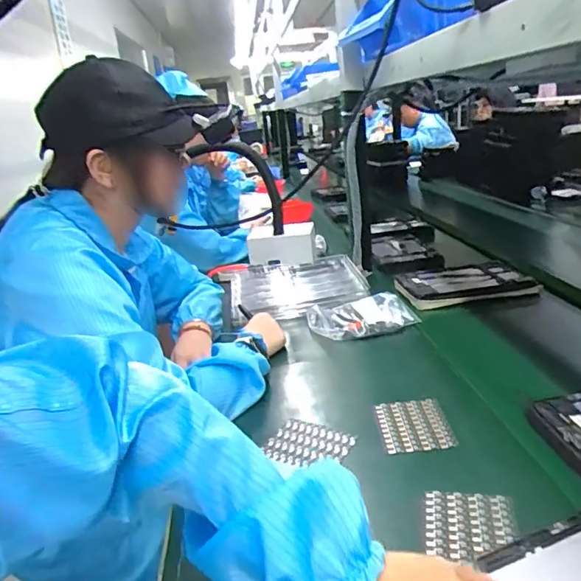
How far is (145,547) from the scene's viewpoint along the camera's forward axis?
2.397 feet

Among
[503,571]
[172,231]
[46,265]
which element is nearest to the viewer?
[503,571]

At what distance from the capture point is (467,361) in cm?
75.7

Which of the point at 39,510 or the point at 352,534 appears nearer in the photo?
the point at 39,510

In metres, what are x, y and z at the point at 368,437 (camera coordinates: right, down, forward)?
(0.093, 0.176, 0.605)

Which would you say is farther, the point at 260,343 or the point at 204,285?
the point at 204,285

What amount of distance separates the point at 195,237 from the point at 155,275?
0.32 meters

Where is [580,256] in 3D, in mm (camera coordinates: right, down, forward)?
(732, -86, 1276)

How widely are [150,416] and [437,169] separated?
89.96 inches

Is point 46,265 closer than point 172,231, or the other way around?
point 46,265

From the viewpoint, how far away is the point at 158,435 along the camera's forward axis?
1.149 ft

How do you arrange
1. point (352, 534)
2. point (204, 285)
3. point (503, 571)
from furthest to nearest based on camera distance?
point (204, 285), point (503, 571), point (352, 534)

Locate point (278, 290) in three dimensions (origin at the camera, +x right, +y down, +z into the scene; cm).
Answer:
(-2.5, 0.1, 102.6)

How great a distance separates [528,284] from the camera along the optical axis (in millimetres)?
964

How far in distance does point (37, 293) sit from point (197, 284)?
388mm

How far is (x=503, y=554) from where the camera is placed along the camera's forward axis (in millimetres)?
405

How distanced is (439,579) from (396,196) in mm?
1723

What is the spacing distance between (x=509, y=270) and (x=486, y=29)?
602 mm

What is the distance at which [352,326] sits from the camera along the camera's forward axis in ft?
2.89

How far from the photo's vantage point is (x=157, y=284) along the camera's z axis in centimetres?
101.3

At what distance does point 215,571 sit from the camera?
343 millimetres

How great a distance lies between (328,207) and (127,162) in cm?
127.1

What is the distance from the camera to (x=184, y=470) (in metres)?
0.33
